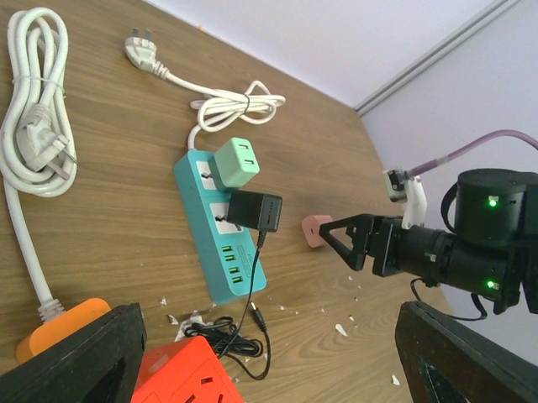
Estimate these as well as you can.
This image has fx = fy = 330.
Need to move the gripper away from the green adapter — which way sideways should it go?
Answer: Right.
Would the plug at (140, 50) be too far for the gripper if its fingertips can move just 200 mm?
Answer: Yes.
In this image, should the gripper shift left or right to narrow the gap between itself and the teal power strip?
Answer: Left.
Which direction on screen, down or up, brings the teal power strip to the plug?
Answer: Up.
